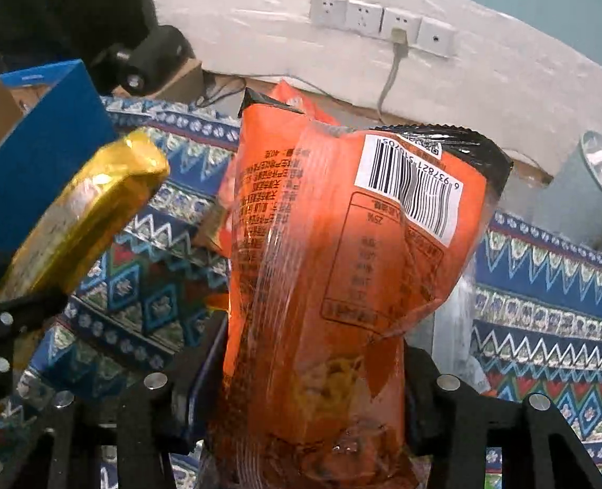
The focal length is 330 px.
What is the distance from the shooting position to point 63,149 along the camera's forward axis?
0.234m

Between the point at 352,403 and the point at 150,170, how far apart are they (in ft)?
0.485

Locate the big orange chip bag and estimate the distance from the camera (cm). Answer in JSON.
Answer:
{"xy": [342, 277], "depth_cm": 7.9}

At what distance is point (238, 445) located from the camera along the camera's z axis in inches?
2.97

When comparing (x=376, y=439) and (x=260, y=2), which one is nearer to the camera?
(x=376, y=439)

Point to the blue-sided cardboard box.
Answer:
(26, 151)

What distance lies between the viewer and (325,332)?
7.7 centimetres

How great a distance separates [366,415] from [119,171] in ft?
0.514

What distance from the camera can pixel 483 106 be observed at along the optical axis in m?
0.673

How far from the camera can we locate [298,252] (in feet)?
0.267

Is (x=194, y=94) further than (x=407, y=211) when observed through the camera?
Yes

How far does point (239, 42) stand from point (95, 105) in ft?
2.216

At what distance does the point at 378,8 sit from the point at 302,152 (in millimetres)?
713

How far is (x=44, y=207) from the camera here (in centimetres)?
23.1

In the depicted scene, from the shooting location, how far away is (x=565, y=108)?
21.53 inches

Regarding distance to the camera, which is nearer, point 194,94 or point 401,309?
point 401,309

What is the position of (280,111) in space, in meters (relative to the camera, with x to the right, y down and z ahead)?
(-0.007, -0.044, 0.102)

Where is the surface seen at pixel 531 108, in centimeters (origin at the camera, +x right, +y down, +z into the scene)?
(56.9, -33.2, 60.5)

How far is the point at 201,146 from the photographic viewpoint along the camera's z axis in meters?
0.288
